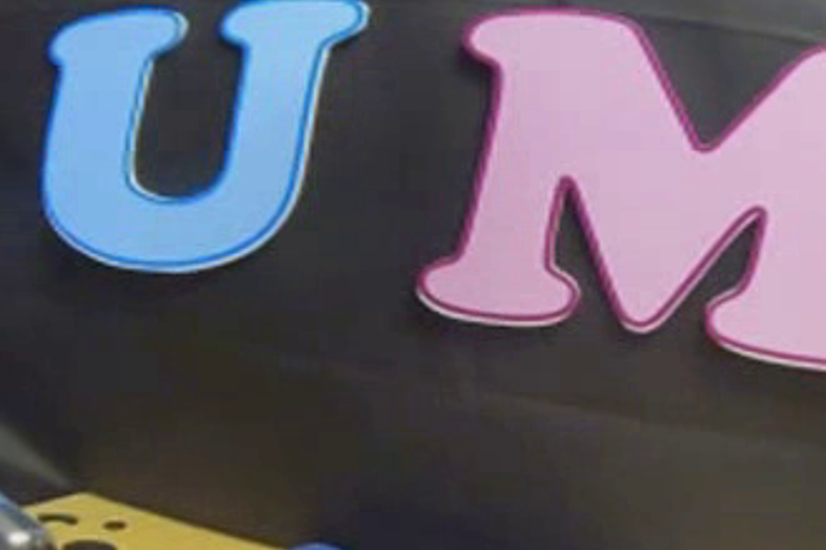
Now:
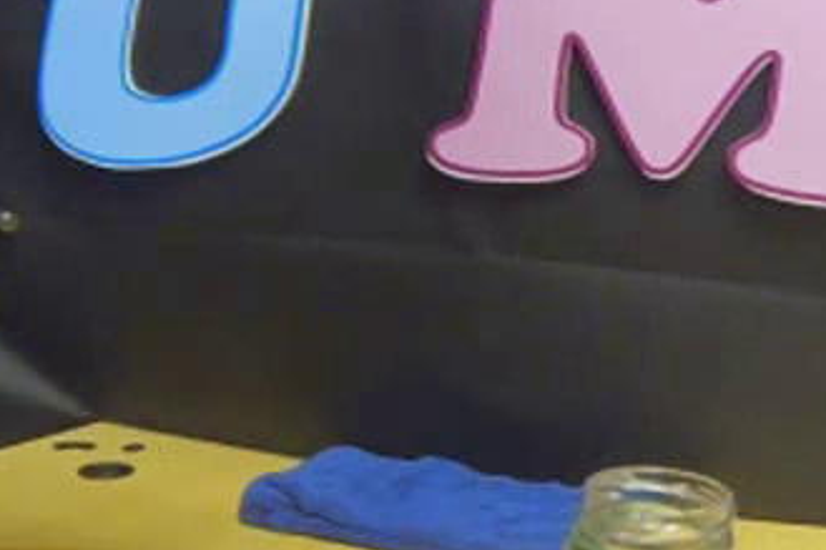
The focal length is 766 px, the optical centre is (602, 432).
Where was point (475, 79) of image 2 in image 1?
[470, 215]
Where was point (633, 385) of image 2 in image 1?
[596, 515]
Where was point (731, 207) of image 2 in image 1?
[702, 359]
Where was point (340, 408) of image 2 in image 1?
[316, 505]
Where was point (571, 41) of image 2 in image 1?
[565, 184]
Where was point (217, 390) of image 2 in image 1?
[199, 477]
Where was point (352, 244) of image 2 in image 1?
[340, 362]
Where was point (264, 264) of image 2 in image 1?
[254, 370]
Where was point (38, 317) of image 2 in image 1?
[31, 392]
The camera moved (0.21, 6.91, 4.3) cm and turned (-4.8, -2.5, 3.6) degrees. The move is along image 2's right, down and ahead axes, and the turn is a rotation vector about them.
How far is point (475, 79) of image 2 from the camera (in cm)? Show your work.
Match in image 1: (470, 215)
Lens distortion: too large to triangulate
Estimated depth ≈ 50.8 cm
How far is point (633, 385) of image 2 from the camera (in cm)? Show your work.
Match in image 1: (596, 515)
Lens distortion: too large to triangulate
Estimated depth ≈ 62.6 cm
